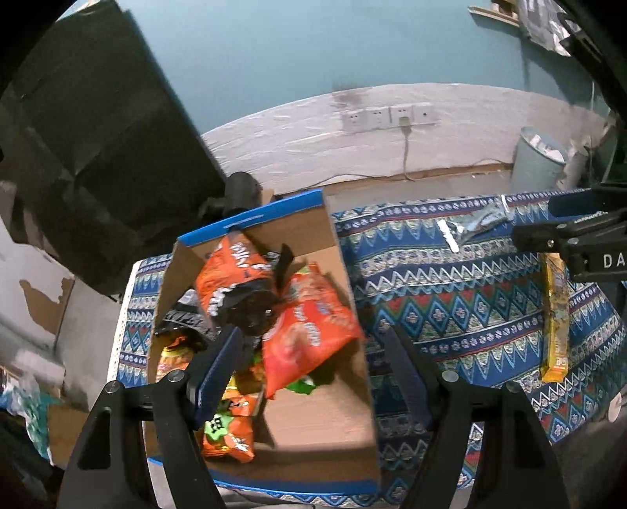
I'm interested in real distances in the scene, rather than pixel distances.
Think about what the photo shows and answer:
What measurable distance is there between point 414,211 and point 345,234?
11.3 cm

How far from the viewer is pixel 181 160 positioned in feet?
2.07

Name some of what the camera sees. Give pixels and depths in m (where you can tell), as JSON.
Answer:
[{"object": "pale waste bin", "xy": [537, 157]}, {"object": "long yellow snack bar", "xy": [555, 317]}, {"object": "silver-blue packet", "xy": [478, 223], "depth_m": 0.282}, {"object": "blue patterned cloth", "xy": [451, 298], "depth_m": 0.267}, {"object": "blue cardboard box", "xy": [333, 399], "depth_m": 0.247}]

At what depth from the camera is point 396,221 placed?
33.5 cm

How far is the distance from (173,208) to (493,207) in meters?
0.77

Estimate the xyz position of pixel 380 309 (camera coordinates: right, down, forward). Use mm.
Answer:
(84, 56, 282)

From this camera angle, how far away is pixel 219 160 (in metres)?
0.83

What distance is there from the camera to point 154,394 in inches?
2.25

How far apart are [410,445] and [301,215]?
0.30 metres

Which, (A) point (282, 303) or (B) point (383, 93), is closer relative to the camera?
(A) point (282, 303)

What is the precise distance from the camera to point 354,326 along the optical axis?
0.549 ft

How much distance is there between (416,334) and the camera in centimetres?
24.6

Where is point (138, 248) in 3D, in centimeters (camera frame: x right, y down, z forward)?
(-45.0, -3.9, 50.3)

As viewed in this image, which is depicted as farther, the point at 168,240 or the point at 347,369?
the point at 168,240

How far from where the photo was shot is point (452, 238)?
11.69 inches

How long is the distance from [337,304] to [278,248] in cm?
17.6

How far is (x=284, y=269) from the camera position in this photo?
0.969ft

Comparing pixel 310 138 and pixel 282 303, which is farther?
pixel 310 138
